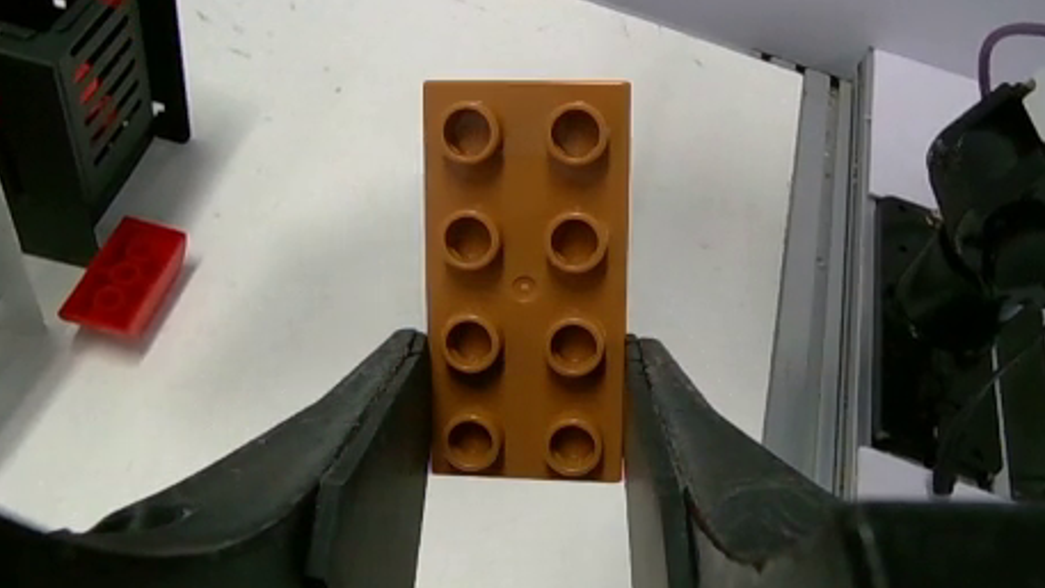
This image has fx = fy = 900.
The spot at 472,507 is 0.0 centimetres above the table.
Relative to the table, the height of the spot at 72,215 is 3.7 centimetres.
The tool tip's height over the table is 25.9 centimetres.
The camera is 38.0 centimetres above the table.
